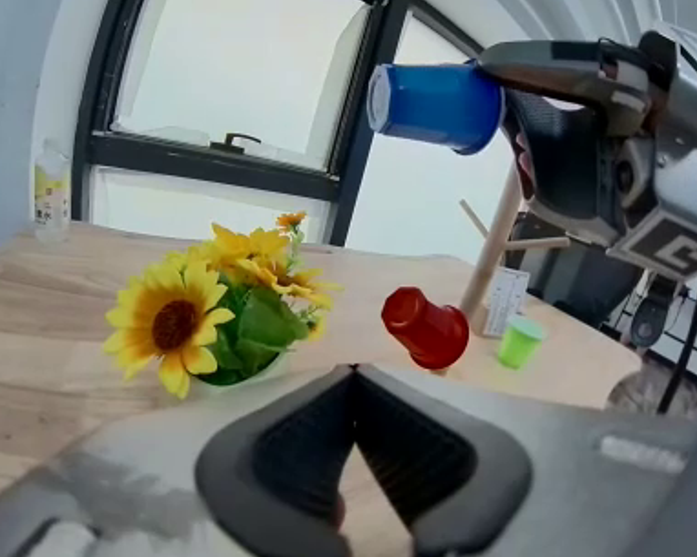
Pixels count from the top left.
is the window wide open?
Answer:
no, it's shut
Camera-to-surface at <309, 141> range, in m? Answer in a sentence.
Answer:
Judging by eye, the surface at <309, 141> is 0.959 m from the camera.
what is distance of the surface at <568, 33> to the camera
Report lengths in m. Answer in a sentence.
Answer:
Relative to the camera, the surface at <568, 33> sits at a depth of 0.840 m.
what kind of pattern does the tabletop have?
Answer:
it has a light wood grain pattern.
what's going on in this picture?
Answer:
a robot gripper is holding a blue cup above a wooden table with yellow fake-looking flowers, a red cup, a green cup and a wooden stand near a window, with another gripper's jaws in the foreground.
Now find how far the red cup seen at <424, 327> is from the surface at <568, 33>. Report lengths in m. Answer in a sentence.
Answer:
The distance from the surface at <568, 33> to the red cup seen at <424, 327> is 1.762 m.
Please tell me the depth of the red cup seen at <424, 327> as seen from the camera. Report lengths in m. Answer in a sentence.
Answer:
From the lens, the red cup seen at <424, 327> is about 0.249 m away.
